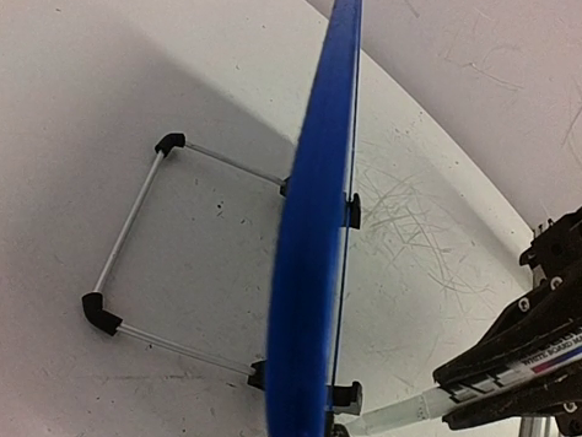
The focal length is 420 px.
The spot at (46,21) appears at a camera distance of 30.8 centimetres.
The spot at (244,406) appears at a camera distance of 22.1 centimetres.
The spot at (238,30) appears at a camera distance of 47.6 centimetres.
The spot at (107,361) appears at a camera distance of 19.5 centimetres.
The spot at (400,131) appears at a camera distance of 55.7 centimetres.
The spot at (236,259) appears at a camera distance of 28.0 centimetres.
